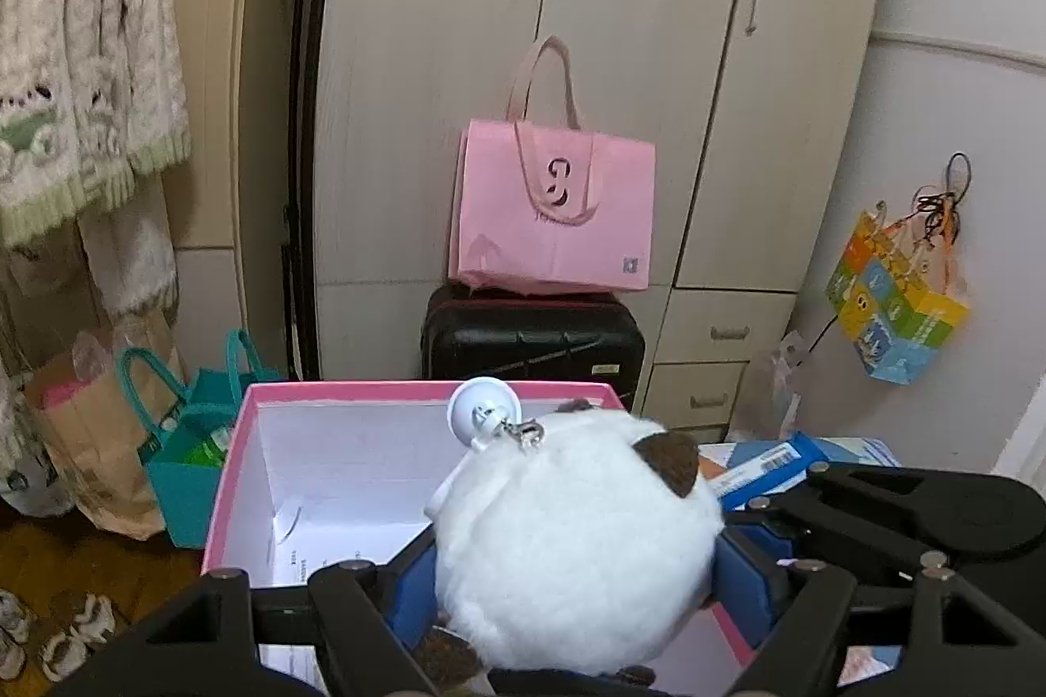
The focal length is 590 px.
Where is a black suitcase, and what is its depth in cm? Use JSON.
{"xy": [532, 346], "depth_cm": 91.8}
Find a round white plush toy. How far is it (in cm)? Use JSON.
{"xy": [571, 543], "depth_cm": 12.7}
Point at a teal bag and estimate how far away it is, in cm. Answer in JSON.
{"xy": [187, 443], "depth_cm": 84.8}
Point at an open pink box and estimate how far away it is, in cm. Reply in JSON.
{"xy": [413, 387], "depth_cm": 31.2}
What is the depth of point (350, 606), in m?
0.086
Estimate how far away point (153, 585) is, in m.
0.913
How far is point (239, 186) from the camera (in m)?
0.926
